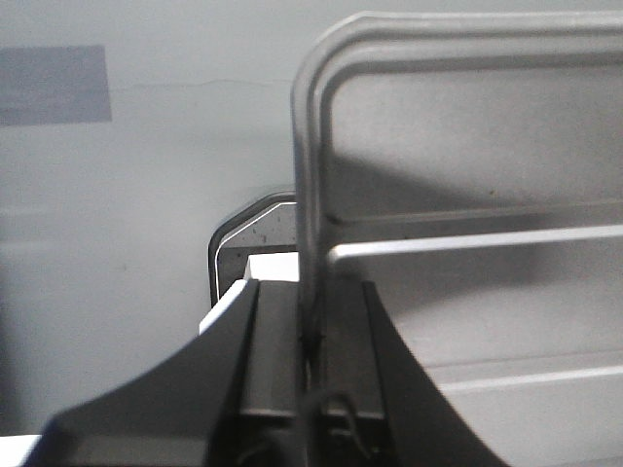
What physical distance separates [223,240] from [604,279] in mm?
891

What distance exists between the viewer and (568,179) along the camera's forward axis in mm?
143

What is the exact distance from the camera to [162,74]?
87.6cm

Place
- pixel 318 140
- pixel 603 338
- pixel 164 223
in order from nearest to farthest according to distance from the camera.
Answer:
pixel 318 140, pixel 603 338, pixel 164 223

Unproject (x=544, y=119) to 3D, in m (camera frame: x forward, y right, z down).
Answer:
(0.136, 0.068, -0.026)

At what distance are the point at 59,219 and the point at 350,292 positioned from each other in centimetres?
94.2

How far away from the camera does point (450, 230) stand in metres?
0.140

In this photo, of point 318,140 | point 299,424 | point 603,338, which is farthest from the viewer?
point 603,338

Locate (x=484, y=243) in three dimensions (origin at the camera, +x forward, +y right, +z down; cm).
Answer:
(14.3, 5.4, 0.9)

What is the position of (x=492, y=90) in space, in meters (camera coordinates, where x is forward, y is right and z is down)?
(0.130, 0.051, -0.033)

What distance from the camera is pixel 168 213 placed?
894 millimetres

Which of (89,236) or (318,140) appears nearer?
(318,140)

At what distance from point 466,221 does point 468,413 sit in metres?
0.072

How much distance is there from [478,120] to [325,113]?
4.4 cm

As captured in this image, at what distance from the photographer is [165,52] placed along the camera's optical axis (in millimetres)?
892

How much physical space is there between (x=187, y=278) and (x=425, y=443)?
37.60 inches

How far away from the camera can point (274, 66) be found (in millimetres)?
954

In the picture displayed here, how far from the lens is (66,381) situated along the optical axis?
1.074m

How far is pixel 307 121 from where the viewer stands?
0.120 m

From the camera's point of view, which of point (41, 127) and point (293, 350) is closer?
point (293, 350)

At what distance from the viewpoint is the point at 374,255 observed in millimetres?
134

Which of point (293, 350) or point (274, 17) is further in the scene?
point (274, 17)

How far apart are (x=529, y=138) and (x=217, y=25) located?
0.875 metres
